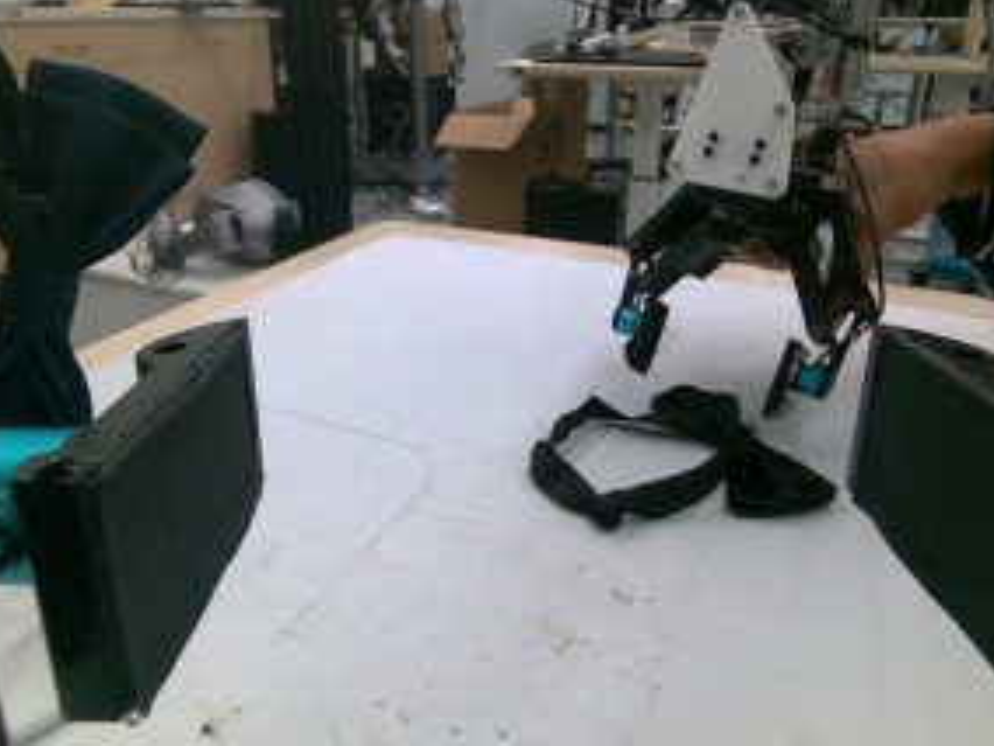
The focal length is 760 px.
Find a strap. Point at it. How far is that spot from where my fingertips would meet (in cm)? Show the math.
Where the fingertips would meet: at (544, 375), depth ≈ 11.4 cm
Strap: at (775, 488), depth ≈ 32.7 cm
Ahead = object depth - fingertip depth = 32.7 - 11.4 = 21.3 cm
Right of the fingertips ≈ 11.8 cm
Down from the fingertips ≈ 6.3 cm
Total distance = √(ahead² + right² + down²) = √(21.3² + 11.8² + 6.3²) = 25.2 cm
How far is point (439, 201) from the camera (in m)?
3.449
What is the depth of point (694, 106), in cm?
33.6
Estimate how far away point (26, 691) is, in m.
0.242
